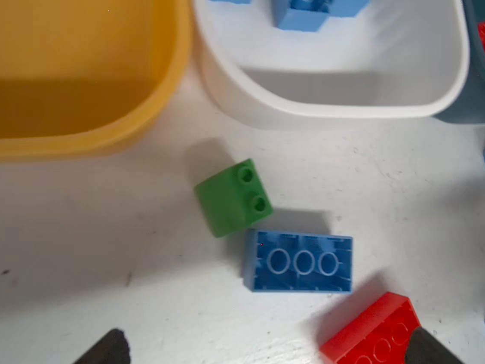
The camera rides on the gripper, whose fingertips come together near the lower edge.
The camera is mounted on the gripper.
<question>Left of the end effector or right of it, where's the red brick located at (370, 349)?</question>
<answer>With the gripper as reference, the red brick located at (370, 349) sits to the right.</answer>
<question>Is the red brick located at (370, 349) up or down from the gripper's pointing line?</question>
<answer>In the gripper's frame, the vertical direction toward the red brick located at (370, 349) is down.</answer>
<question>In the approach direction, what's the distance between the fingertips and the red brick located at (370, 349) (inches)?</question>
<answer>The approach-axis offset between the TCP and the red brick located at (370, 349) is 2.1 in.</answer>
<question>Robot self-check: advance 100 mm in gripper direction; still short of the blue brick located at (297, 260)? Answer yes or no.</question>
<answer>no</answer>
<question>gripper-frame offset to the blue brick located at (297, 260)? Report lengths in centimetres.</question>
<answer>The hand-frame displacement from the fingertips to the blue brick located at (297, 260) is 2.2 cm to the right, 3.5 cm down and 7.5 cm forward.</answer>
